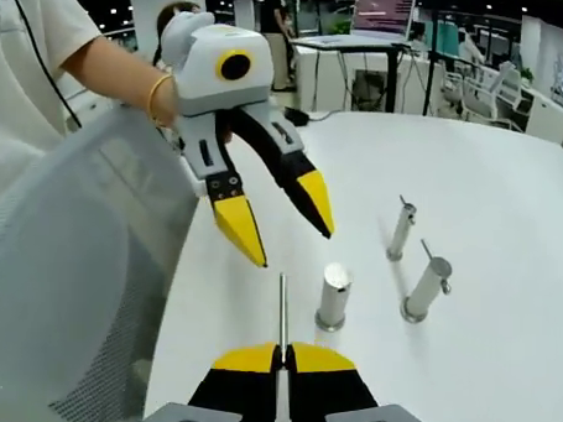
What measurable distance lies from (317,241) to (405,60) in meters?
2.033

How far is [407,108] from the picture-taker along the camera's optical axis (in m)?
1.861

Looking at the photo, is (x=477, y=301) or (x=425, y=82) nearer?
(x=477, y=301)

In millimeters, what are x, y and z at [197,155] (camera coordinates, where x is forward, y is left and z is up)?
(175, 59, 40)

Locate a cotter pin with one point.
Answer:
(283, 303)

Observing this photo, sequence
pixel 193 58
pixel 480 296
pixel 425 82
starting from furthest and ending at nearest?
pixel 425 82, pixel 480 296, pixel 193 58

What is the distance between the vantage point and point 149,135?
319 millimetres

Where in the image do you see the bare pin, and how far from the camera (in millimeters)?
(333, 295), 163 millimeters

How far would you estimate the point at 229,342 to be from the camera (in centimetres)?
18.9

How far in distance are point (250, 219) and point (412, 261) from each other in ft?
0.581

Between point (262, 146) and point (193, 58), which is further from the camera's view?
point (262, 146)

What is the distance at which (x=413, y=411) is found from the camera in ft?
0.429

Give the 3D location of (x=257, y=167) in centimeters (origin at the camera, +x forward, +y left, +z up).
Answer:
(39.4, 3.5, 6.6)

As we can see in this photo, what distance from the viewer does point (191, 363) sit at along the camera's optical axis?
0.175 m

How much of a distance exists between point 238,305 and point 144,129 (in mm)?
263

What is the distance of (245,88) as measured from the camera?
0.186 meters

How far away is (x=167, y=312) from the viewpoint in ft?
0.695

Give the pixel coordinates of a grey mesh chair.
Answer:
(56, 298)

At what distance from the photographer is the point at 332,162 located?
0.394 m

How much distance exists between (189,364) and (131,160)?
24.5 centimetres
